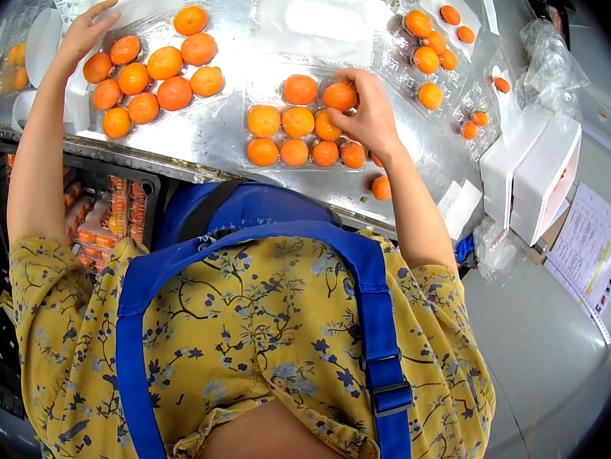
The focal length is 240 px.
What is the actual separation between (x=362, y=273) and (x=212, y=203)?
24.2cm

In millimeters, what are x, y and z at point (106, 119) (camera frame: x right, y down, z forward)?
(-300, -168, 231)

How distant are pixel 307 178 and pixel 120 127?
0.35 meters

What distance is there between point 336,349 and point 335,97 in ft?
0.99

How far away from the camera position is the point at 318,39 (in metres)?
0.28

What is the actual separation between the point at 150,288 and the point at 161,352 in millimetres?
50

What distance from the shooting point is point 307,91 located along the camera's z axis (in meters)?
0.30

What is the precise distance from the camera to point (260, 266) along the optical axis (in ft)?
0.63

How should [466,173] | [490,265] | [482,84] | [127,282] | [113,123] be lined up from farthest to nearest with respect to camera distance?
[490,265] > [466,173] > [482,84] > [113,123] > [127,282]

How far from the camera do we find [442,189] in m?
0.56

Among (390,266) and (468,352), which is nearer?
(468,352)

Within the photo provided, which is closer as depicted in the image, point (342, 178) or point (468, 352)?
point (468, 352)

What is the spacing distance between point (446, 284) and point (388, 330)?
0.15m

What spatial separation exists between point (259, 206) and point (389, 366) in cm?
21.7

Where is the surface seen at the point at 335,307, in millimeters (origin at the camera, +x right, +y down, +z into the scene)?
(23, 58, 169)

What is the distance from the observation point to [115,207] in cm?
33.8

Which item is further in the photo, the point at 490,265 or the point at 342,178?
the point at 490,265

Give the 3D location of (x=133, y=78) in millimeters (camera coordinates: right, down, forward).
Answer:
(-240, -215, 215)

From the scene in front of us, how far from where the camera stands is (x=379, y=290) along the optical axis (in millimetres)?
172

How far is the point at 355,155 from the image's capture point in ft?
1.29

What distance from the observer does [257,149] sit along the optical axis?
0.35m

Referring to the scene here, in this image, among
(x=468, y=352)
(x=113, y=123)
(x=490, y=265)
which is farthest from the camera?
(x=490, y=265)

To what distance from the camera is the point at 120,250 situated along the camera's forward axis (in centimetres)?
18.2
